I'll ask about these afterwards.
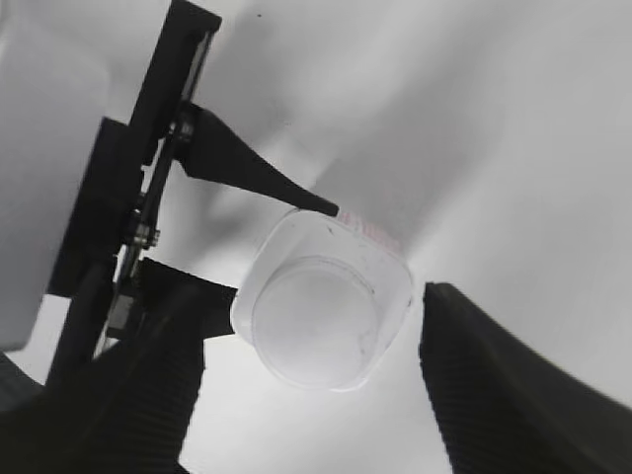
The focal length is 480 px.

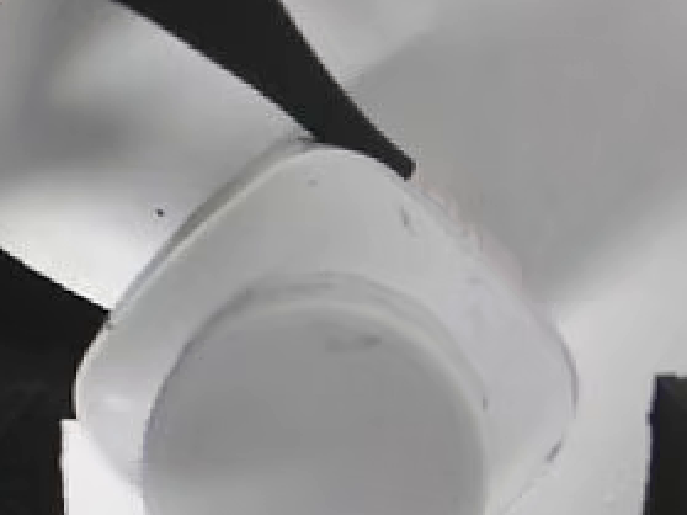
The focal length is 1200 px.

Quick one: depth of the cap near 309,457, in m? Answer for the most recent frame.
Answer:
0.137 metres.
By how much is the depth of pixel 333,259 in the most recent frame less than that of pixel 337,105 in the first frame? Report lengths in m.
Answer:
0.112 metres.
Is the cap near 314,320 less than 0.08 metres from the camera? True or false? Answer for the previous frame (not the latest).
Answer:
False.
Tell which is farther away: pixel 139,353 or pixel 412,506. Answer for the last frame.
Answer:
Pixel 139,353.
